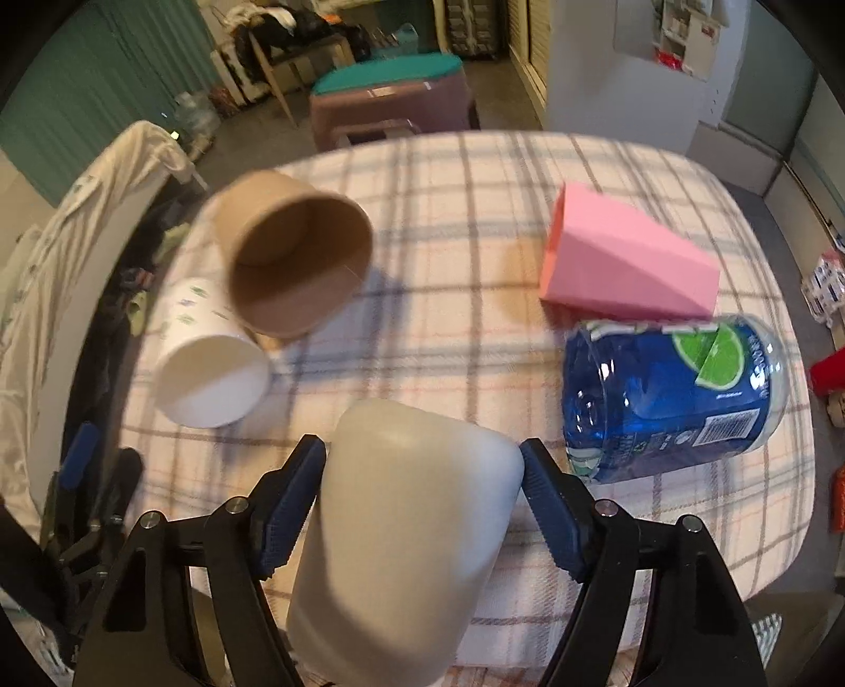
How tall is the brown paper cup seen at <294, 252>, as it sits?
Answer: 8.3 cm
